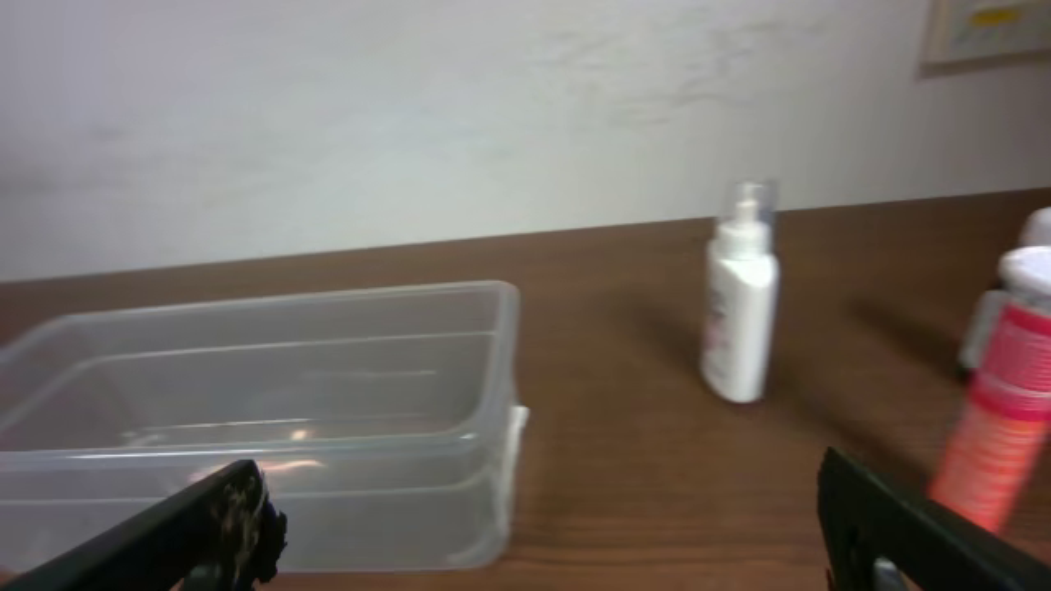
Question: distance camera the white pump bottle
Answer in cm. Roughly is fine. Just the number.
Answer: 30

